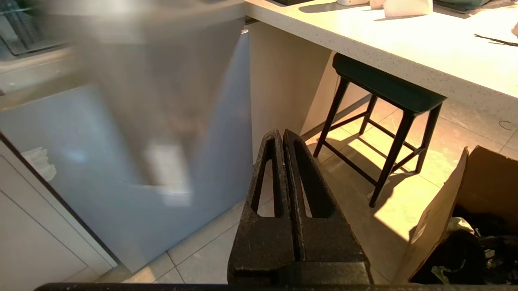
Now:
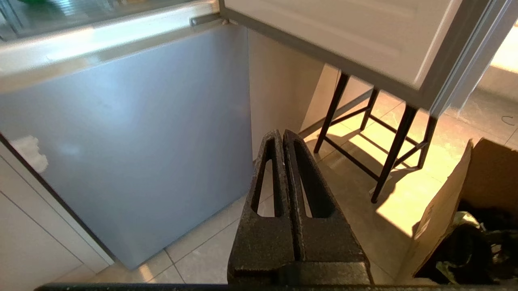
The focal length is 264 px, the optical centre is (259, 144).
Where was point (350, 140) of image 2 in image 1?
[349, 144]
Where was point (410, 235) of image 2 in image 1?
[407, 239]
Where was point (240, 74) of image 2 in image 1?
[241, 83]
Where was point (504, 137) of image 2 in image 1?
[501, 142]
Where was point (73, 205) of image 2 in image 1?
[79, 211]
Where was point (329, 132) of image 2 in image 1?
[329, 136]
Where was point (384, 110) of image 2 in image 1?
[383, 114]
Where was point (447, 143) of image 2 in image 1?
[445, 148]
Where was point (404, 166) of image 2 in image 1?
[402, 171]
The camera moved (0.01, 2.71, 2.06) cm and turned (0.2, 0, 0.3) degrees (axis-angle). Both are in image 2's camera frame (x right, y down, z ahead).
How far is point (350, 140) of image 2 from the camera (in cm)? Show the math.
In image 1: (349, 144)
Lens distortion: small
Corrected for the turn = (349, 144) rotated by (-0.2, 0, -0.3) degrees = (349, 144)
Disparity in y = 144 - 140 = 4 px, too small to triangulate
Estimated depth ~ 149.2 cm
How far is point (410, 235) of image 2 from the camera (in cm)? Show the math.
In image 1: (407, 239)
Lens distortion: small
Corrected for the turn = (407, 239) rotated by (-0.2, 0, -0.3) degrees = (408, 239)
Disparity in y = 239 - 235 = 4 px, too small to triangulate
Estimated depth ~ 107.6 cm
